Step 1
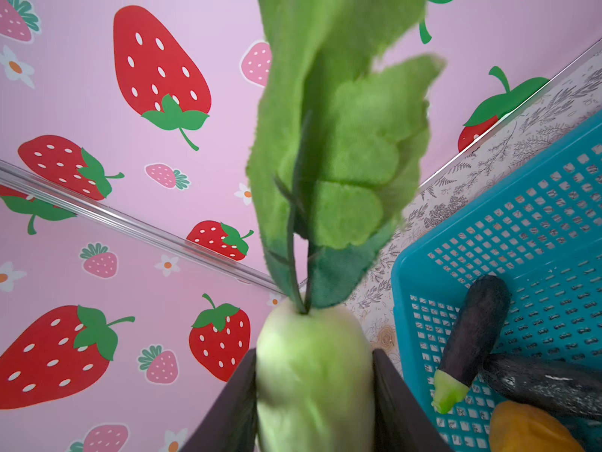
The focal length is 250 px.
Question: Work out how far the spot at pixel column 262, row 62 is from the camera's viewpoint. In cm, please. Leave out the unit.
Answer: 42.2

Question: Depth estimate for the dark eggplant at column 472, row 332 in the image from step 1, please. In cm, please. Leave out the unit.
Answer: 25.2

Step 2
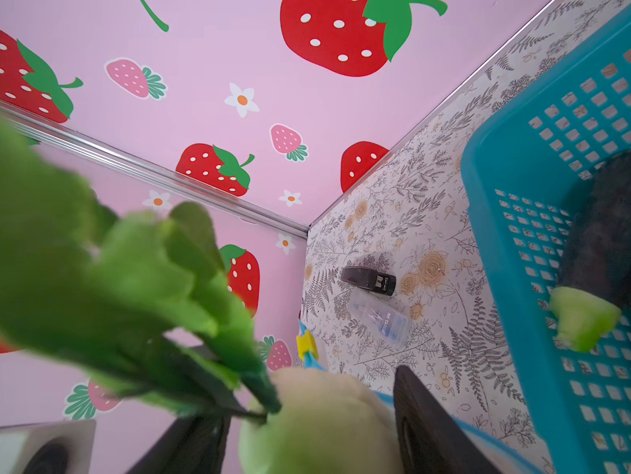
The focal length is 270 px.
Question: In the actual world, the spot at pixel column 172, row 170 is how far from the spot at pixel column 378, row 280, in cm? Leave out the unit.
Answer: 56.0

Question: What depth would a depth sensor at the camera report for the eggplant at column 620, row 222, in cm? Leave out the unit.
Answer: 16.5

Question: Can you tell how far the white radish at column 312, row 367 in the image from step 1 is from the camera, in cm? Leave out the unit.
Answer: 7.3

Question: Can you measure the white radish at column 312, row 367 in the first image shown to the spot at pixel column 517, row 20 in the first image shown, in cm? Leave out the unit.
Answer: 49.5

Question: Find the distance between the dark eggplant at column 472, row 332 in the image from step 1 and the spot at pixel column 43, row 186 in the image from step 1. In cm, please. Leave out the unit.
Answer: 93.3

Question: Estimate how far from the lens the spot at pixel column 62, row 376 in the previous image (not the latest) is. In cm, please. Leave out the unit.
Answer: 54.4

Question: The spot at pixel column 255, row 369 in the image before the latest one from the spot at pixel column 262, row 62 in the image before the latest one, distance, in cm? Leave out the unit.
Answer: 45.3

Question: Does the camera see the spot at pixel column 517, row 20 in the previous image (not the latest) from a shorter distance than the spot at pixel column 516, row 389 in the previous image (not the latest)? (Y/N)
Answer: N

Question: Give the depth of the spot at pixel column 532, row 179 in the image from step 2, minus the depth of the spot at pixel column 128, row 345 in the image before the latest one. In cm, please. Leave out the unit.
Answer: -39.6

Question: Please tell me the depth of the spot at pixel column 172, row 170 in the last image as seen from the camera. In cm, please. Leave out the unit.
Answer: 65.4

